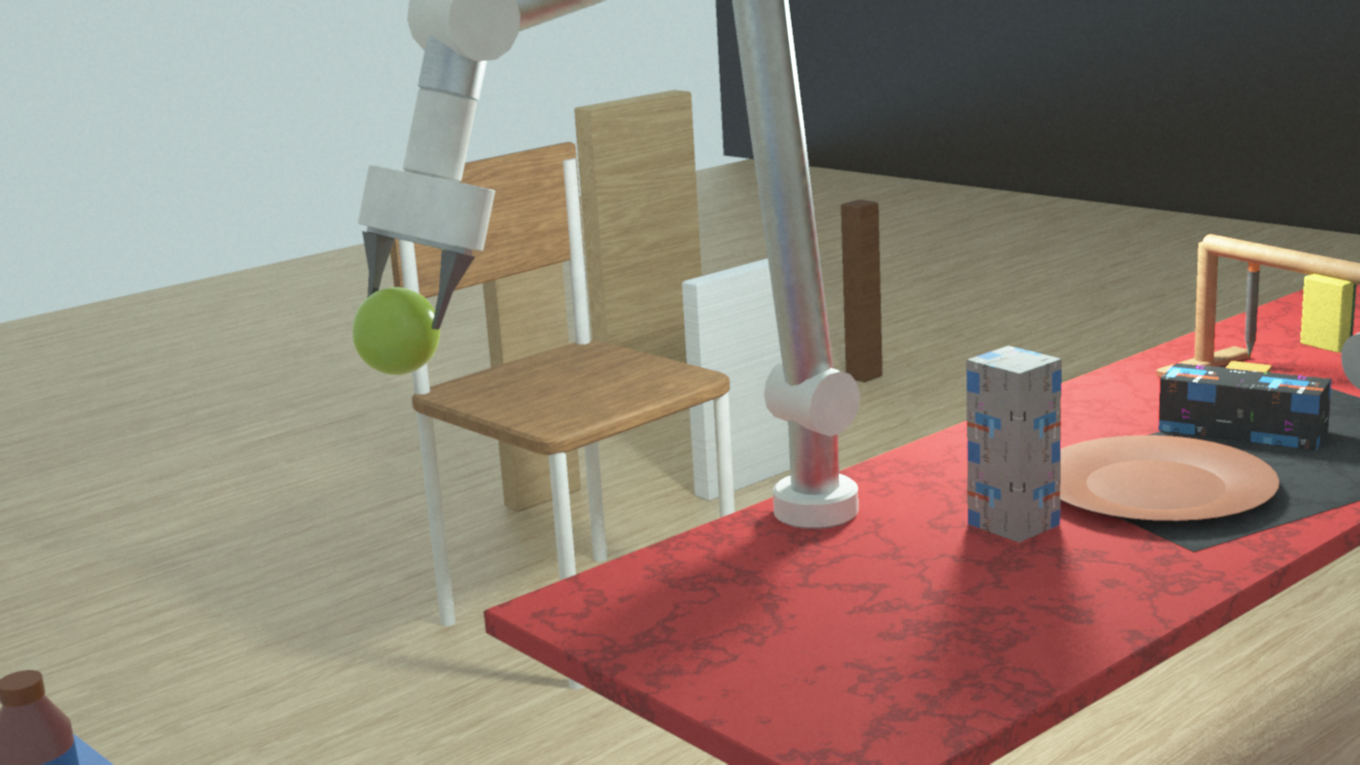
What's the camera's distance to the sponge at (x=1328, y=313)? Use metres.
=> 2.11 m
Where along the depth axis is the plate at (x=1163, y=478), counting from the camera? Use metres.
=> 1.95 m
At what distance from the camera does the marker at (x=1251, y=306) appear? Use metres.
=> 2.25 m
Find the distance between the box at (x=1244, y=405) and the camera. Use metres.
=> 2.04 m
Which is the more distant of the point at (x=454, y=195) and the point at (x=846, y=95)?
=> the point at (x=846, y=95)
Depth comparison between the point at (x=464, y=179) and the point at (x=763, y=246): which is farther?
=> the point at (x=763, y=246)
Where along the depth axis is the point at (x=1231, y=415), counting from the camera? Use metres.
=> 2.05 m
